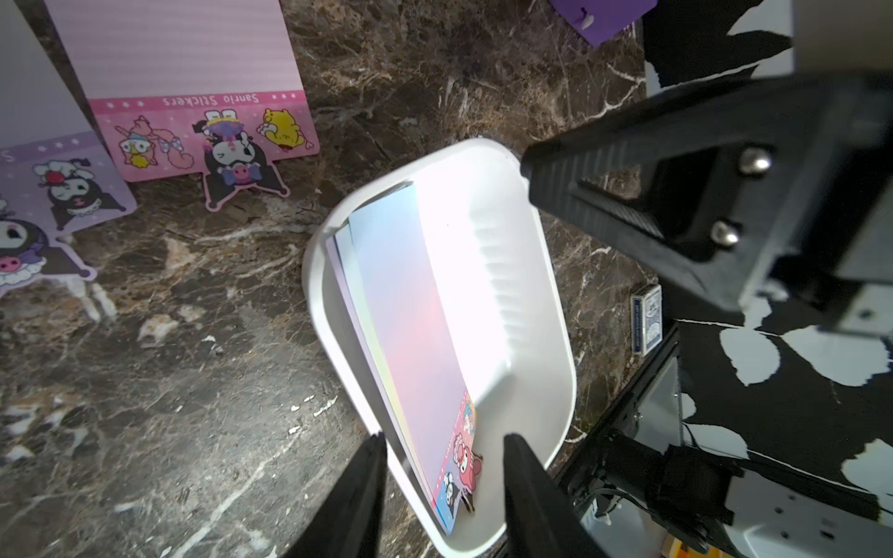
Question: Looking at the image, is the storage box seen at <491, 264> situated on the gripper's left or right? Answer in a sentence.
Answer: With the gripper as reference, the storage box seen at <491, 264> sits to the right.

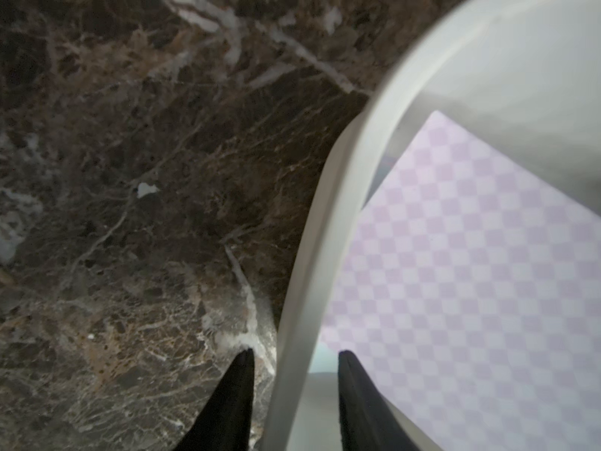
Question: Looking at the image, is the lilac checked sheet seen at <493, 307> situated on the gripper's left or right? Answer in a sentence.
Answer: With the gripper as reference, the lilac checked sheet seen at <493, 307> sits to the right.

